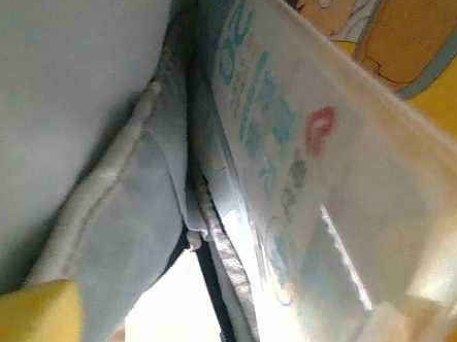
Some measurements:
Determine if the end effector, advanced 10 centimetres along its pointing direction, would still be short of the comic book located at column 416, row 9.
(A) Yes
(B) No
(B)
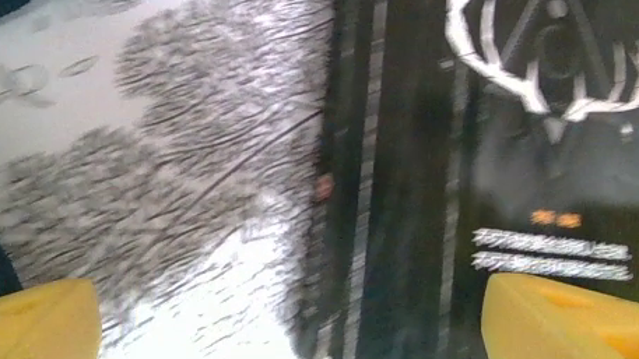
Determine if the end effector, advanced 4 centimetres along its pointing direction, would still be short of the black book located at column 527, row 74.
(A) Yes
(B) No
(A)
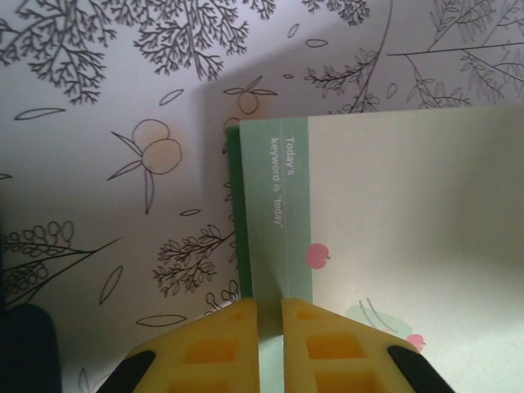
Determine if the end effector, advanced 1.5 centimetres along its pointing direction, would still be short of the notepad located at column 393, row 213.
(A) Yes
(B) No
(A)
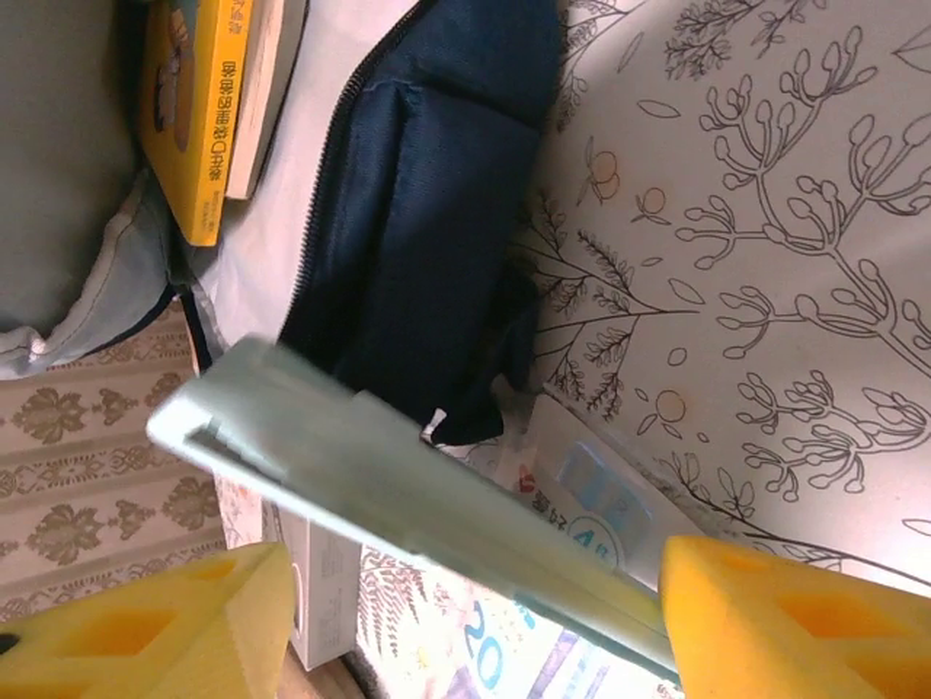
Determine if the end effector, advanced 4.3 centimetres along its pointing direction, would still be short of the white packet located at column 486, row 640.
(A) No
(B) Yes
(B)
